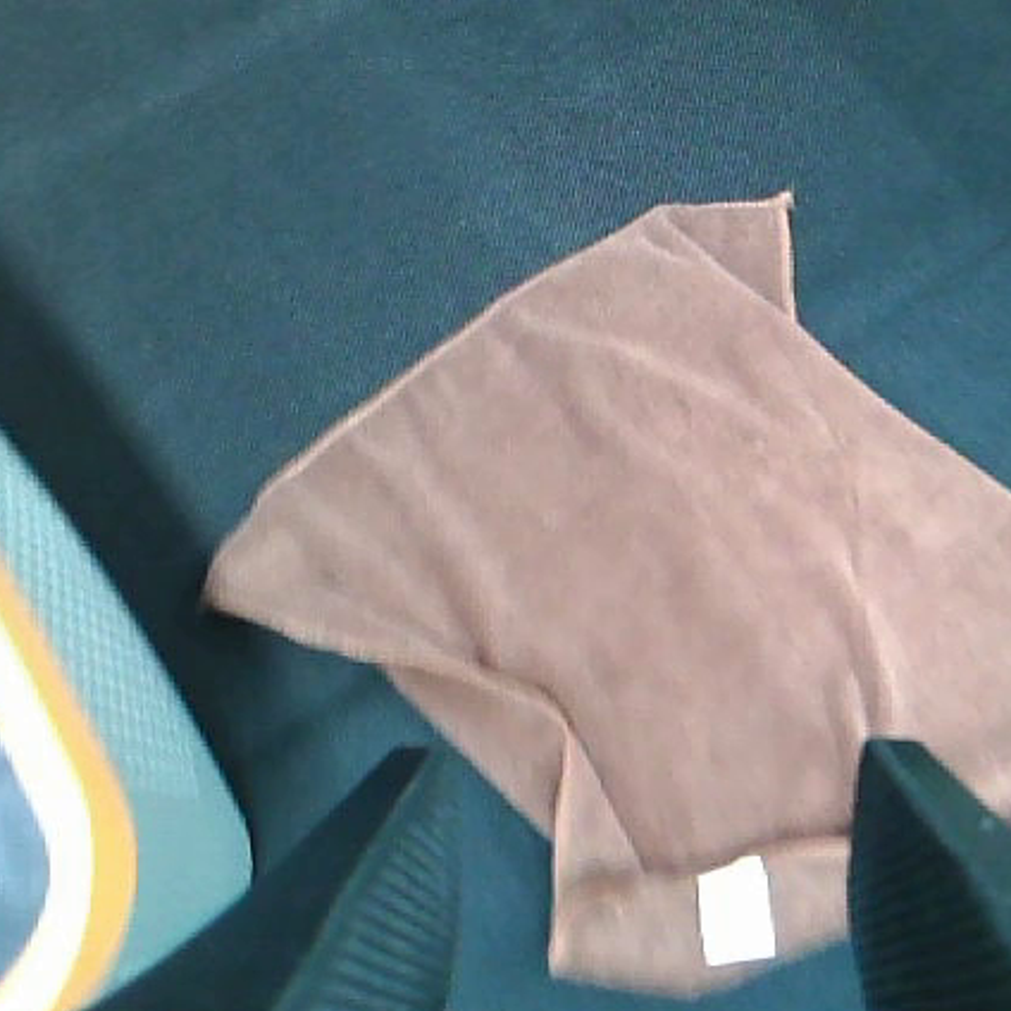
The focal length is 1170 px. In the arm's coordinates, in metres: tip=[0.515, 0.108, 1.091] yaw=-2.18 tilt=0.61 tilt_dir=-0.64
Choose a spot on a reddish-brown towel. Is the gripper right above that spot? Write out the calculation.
Reddish-brown towel: at (630, 535)
Where the gripper would land: (602, 813)
Error right in the picture ≈ 0.009 m
Error up in the picture ≈ 0.115 m
Picture right, in the arm's axes = (cos(yaw), sin(yaw)) = (cos(-2.18), sin(-2.18)) = (-0.572, -0.820)
Picture up, in the arm's axes = (-sin(yaw), cos(yaw)) = (0.820, -0.572)
Move = error right × picture right + error up × picture up = 0.009 × (-0.572, -0.820) + 0.115 × (0.820, -0.572) = (0.089, -0.073) m
New position = tip + move = (0.515, 0.108) + (0.089, -0.073) = (0.604, 0.035) m
Distance to move = √(0.089² + (-0.073)²) = 0.115 m
Lined up (within 0.02 m)? 0.115 ≥ 0.02, so no
